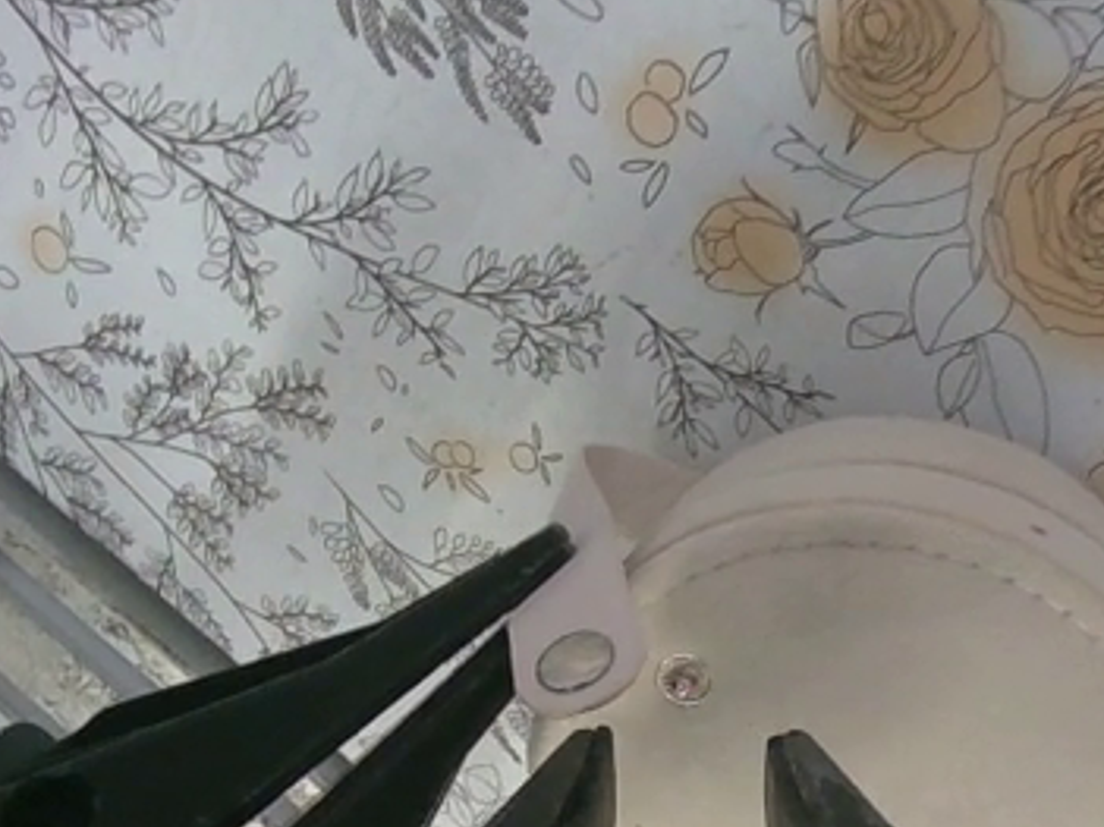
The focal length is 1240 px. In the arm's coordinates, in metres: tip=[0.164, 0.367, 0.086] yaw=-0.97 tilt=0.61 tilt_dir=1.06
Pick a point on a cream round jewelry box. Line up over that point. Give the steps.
Cream round jewelry box: at (907, 592)
Spot straight below the gripper: (747, 677)
Offset right in the picture ≈ 0.021 m
Offset up in the picture ≈ 0.015 m
Picture right, in the arm's axes = (cos(yaw), sin(yaw)) = (cos(-0.97), sin(-0.97)) = (0.565, -0.825)
Picture up, in the arm's axes = (-sin(yaw), cos(yaw)) = (0.825, 0.565)
Move = offset right × picture right + offset up × picture up = 0.021 × (0.565, -0.825) + 0.015 × (0.825, 0.565) = (0.024, -0.009) m
Goal = tip + move = (0.164, 0.367) + (0.024, -0.009) = (0.188, 0.358) m
Distance to move = √(0.024² + (-0.009)²) = 0.026 m
Lined up before moving (within 0.02 m)? 0.026 ≥ 0.02, so no
